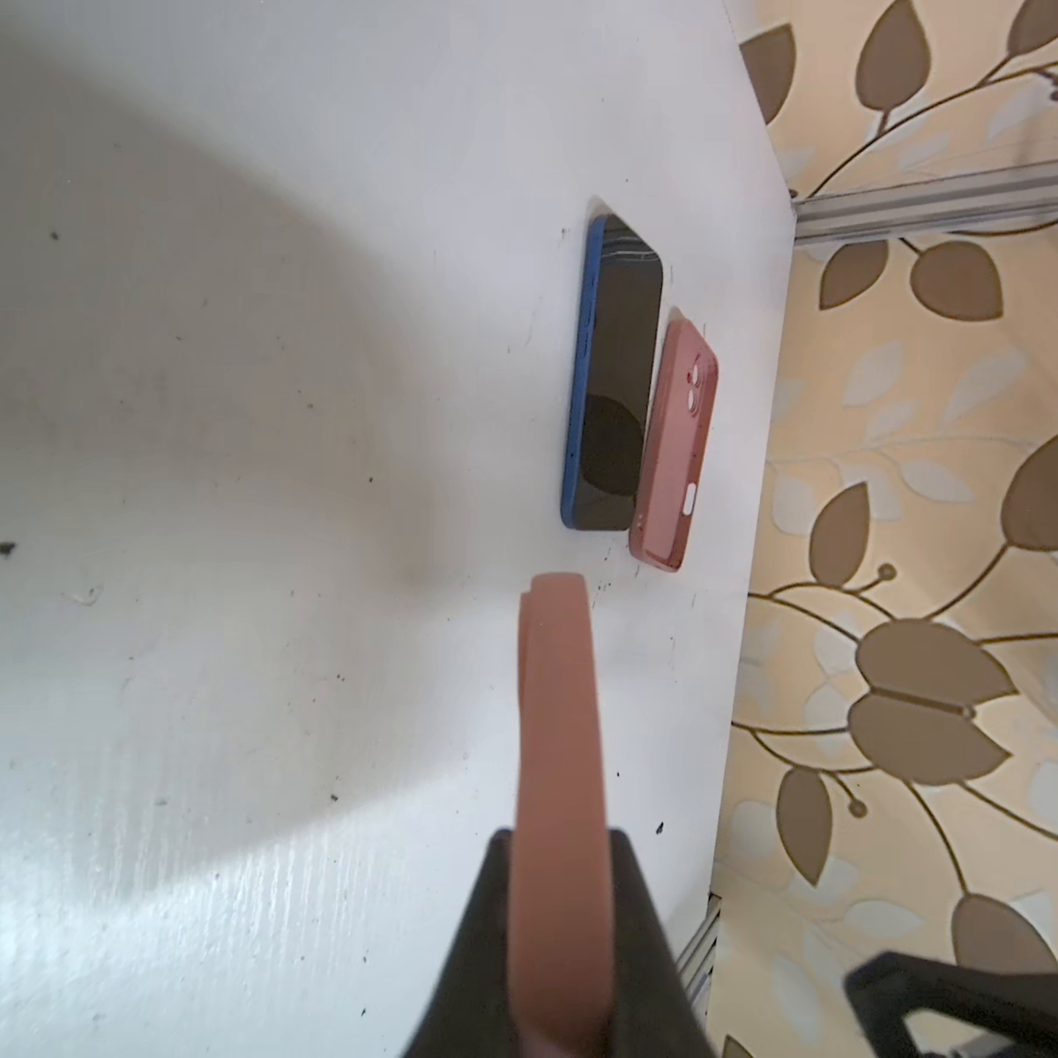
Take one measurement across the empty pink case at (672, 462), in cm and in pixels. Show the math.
Actual size ≈ 15.8 cm
Edges: (654, 565), (697, 328)
Apparent size = √((697 − 654)² + (565 − 328)²) = 241 px
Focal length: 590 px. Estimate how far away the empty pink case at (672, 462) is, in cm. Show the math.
Depth = focal length × actual size ÷ apparent size = 590 × 15.8 ÷ 241 = 38.7 cm
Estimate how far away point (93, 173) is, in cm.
12.6
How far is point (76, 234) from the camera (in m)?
0.124
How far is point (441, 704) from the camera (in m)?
0.236
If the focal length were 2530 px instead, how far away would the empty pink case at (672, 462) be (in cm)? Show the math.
Depth = focal length × actual size ÷ apparent size = 2530 × 15.8 ÷ 241 = 165.9 cm
